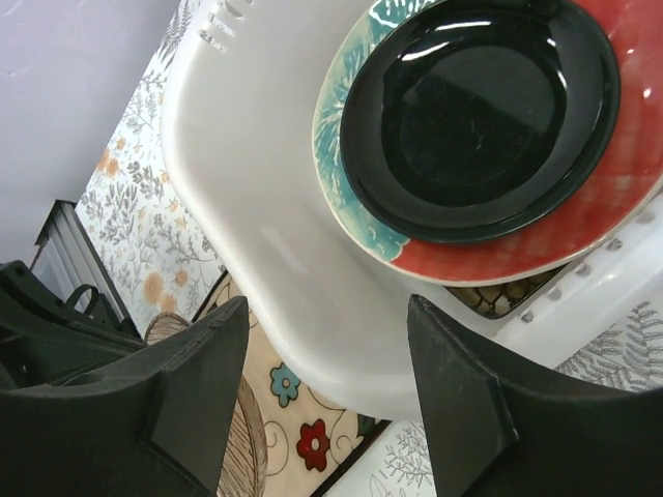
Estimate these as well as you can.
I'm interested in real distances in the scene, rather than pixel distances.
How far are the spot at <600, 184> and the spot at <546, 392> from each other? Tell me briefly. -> The distance is about 186 mm.
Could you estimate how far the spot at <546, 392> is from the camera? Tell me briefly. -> I'd estimate 66 mm.
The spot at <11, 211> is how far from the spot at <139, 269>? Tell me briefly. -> I get 294 mm.
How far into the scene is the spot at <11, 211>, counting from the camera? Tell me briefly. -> Approximately 637 mm.
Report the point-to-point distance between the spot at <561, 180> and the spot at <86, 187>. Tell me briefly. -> Around 667 mm, point to point.
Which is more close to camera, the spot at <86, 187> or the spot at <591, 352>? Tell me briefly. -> The closer one is the spot at <591, 352>.
